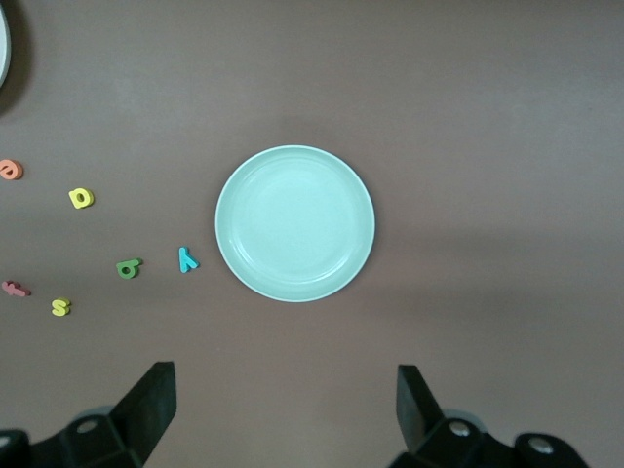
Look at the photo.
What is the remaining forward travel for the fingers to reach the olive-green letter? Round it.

0.35 m

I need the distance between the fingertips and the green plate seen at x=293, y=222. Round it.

0.33 m

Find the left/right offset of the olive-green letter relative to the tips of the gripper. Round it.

left by 0.24 m

